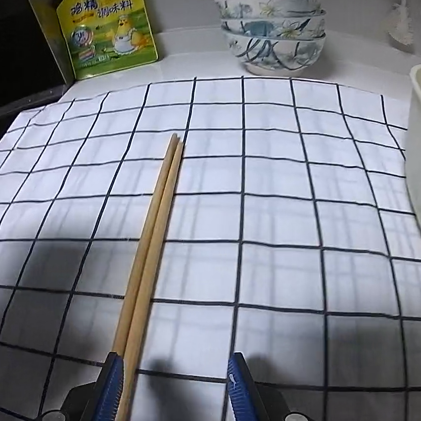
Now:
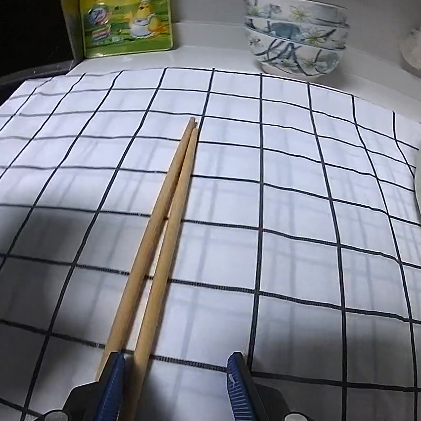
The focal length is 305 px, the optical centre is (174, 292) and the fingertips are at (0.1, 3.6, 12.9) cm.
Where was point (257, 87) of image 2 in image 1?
[240, 91]
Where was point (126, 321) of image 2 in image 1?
[122, 340]
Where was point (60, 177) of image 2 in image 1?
[57, 208]
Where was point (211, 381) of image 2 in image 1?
[197, 391]
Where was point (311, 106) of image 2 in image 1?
[295, 102]
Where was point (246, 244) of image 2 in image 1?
[227, 258]
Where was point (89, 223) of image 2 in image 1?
[84, 251]
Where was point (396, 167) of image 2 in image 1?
[387, 155]
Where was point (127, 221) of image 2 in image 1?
[117, 247]
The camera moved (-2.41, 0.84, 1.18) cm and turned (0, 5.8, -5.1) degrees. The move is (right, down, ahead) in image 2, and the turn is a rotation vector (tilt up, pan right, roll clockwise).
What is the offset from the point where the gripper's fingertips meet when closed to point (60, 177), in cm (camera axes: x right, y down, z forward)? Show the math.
In image 1: (57, 208)
Lens distortion: large, but it mostly cancels out here
Without the rotation = (57, 208) rotated by (0, -5.8, 5.1) degrees = (29, 192)
Disparity in x = 29 - 60 = -31 px
Pixels from centre = 29 - 174 = -145 px
Depth = (focal length * move right - pixels from centre * move ahead) / disparity = (305 * (-2.41) - (-145) * 1.18) / (-31) = (-735.05 - (-171.1)) / (-31) = -563.95 / (-31) = 18.2 cm
Right of the camera ~ -7.6 cm
Down from the camera ~ -7.7 cm
From the fingertips = (right, down, depth) - fingertips = (-7.6, -7.7, 18.2) - (0.1, 3.6, 12.9) = (-7.7, -11.3, 5.3) cm
If I closed now, would that point be between the fingertips? no
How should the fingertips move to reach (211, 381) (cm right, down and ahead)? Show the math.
In image 1: (197, 391)
Lens distortion: small
Without the rotation = (197, 391) rotated by (0, -5.8, 5.1) degrees = (157, 391)
Disparity in x = 157 - 211 = -54 px
Pixels from centre = 157 - 174 = -17 px
Depth = (focal length * move right - pixels from centre * move ahead) / disparity = (305 * (-2.41) - (-17) * 1.18) / (-54) = (-735.05 - (-20.06)) / (-54) = -714.99 / (-54) = 13.2 cm
Right of the camera ~ 1.7 cm
Down from the camera ~ 4.0 cm
From the fingertips = (right, down, depth) - fingertips = (1.7, 4.0, 13.2) - (0.1, 3.6, 12.9) = (1.6, 0.4, 0.3) cm
If I closed now, would that point be between the fingertips? yes
